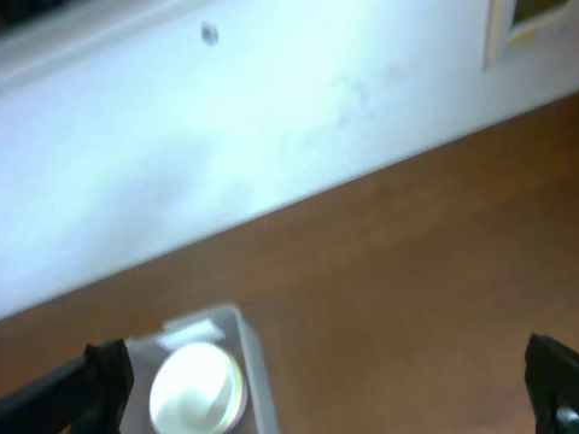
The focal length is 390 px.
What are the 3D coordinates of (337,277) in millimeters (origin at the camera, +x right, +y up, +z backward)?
(74, -94, -599)

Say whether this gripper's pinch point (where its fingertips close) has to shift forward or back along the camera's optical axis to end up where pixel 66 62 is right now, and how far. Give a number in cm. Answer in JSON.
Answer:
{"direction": "forward", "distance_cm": 32.9}

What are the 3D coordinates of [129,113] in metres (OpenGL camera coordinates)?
(-0.193, 0.126, -0.490)

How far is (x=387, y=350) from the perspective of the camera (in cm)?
52.0

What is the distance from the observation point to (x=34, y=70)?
425 millimetres

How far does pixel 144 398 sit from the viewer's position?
0.548m

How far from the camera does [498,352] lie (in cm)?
47.4

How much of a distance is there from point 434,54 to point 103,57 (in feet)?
1.340

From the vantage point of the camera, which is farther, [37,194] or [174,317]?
[174,317]

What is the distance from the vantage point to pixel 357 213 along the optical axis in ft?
2.121

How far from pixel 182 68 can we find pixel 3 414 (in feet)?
1.469

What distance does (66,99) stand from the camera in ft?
1.504

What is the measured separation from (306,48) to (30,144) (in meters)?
0.354

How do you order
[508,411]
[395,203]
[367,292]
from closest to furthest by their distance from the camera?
[508,411] < [367,292] < [395,203]

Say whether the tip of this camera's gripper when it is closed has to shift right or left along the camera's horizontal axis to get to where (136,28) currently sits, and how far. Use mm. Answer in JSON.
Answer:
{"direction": "left", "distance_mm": 162}

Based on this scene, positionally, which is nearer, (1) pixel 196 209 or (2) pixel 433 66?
(2) pixel 433 66

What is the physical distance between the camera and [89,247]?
681 millimetres

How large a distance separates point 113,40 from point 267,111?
7.72 inches

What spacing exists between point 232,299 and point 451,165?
423 millimetres

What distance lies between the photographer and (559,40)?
0.543 meters

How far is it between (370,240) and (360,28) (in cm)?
30.7

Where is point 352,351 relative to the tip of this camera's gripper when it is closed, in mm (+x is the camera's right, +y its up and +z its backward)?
(81, -151, -440)

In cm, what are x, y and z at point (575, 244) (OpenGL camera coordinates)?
(39.6, -3.8, -50.9)

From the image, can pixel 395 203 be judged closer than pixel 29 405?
No

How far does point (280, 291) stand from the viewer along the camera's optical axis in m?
0.619

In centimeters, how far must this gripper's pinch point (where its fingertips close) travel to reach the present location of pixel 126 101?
46.3

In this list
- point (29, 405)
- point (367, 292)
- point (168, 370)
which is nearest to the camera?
point (29, 405)
